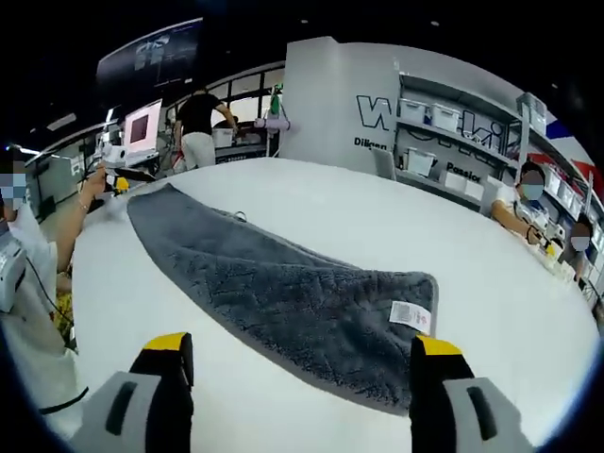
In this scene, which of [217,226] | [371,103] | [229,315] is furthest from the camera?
[371,103]

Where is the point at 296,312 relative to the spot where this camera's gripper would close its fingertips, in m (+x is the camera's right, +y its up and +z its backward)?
(-0.017, -0.010, -0.051)

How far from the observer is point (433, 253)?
325 millimetres

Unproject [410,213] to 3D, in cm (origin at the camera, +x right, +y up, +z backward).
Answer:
(30.7, 8.3, -50.6)

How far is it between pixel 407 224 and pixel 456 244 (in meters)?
0.137

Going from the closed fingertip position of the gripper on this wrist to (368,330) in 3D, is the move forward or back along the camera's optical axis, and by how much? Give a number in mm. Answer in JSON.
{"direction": "forward", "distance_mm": 34}

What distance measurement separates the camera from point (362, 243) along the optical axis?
0.335 m

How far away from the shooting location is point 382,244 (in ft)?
1.104

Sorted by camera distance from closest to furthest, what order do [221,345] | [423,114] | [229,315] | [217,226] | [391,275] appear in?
1. [221,345]
2. [229,315]
3. [391,275]
4. [217,226]
5. [423,114]

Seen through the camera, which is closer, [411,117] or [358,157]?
[411,117]

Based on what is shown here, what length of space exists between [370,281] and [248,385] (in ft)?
0.516

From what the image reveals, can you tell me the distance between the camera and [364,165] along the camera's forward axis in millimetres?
2456

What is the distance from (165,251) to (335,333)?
26.3 centimetres

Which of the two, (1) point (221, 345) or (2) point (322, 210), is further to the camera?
(2) point (322, 210)

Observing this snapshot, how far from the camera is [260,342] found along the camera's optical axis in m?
0.157

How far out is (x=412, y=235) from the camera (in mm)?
382

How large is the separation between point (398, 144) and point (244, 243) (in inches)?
99.67

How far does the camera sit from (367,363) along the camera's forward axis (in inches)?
5.37

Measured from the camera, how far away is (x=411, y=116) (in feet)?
4.895

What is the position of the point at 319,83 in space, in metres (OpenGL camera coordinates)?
(0.235, 2.221, -2.115)

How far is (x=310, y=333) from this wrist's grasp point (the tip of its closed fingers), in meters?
0.043

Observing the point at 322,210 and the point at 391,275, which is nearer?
the point at 391,275

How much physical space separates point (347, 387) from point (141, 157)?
0.931 meters

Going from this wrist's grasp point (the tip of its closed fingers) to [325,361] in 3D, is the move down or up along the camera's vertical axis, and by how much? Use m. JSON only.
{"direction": "down", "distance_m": 0.041}

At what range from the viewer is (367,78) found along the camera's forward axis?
1.853 meters

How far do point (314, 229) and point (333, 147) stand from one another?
2.543 meters

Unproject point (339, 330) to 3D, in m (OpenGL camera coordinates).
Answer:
(0.033, -0.079, -0.165)
